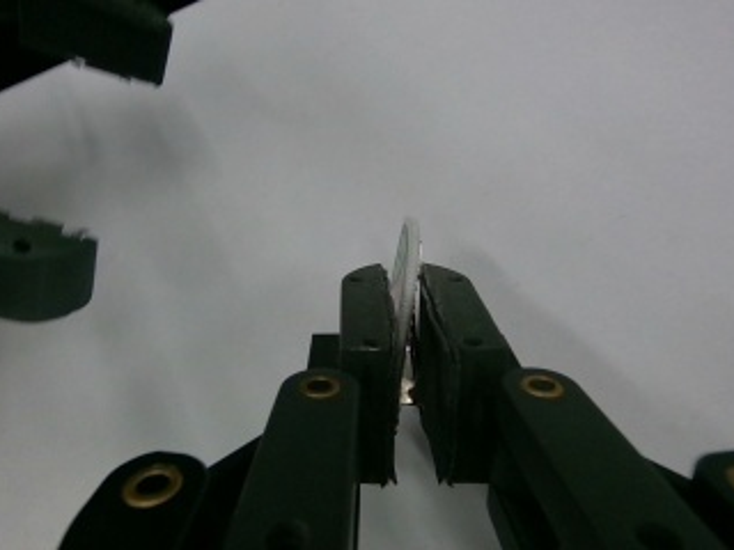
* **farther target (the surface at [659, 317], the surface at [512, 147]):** the surface at [512, 147]
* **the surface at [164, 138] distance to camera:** 0.184 m
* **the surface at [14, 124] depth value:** 0.209 m
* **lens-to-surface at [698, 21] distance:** 0.162 m
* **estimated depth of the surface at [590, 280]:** 0.121 m
